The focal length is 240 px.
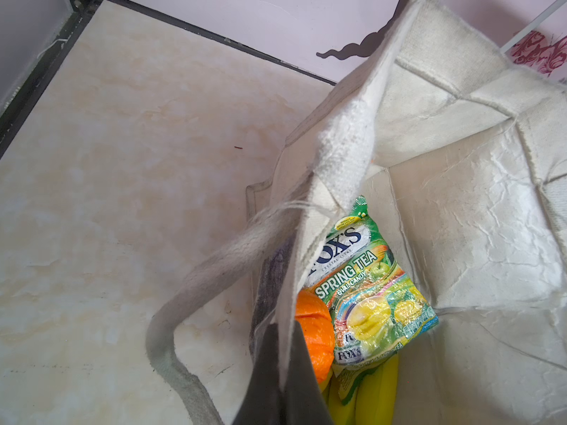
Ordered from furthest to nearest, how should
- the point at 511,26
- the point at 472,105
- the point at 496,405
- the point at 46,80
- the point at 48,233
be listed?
the point at 511,26 > the point at 46,80 > the point at 48,233 > the point at 496,405 > the point at 472,105

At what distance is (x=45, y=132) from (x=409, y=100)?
0.416 meters

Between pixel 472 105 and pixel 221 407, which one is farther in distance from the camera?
pixel 221 407

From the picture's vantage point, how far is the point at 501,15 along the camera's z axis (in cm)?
45.8

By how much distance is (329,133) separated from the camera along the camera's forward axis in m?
0.085

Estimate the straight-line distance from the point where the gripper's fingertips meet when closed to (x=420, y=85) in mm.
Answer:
152

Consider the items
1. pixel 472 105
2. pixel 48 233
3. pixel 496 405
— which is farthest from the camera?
pixel 48 233

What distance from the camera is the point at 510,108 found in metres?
0.163

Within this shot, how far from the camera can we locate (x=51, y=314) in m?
0.243

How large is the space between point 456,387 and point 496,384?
0.033 m

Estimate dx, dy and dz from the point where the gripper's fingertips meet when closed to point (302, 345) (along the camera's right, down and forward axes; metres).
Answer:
(0.008, -0.006, -0.016)

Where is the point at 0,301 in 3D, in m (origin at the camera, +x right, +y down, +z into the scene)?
(-0.278, 0.081, 0.233)

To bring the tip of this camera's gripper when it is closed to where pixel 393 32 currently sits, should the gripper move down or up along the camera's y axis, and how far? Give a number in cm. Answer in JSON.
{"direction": "up", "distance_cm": 12.0}

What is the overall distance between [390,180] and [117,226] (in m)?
0.347

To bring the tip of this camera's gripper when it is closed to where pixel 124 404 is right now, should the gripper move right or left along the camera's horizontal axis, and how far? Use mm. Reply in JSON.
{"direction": "left", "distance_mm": 156}

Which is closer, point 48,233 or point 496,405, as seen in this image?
point 496,405

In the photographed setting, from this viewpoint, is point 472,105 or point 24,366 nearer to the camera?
point 472,105

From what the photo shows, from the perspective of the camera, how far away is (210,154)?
1.211ft

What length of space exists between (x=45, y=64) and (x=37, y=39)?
0.130 feet

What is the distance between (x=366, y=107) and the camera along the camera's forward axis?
0.294ft

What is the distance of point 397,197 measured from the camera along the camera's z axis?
0.986 ft

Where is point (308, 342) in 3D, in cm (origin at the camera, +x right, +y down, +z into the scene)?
(1.9, 9.2, 18.5)

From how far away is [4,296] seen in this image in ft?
0.772

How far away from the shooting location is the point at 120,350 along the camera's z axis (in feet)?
0.829

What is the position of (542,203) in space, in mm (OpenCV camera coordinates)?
(199, -7, 185)

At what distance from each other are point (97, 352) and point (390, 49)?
341 mm

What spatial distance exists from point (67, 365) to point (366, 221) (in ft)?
1.097
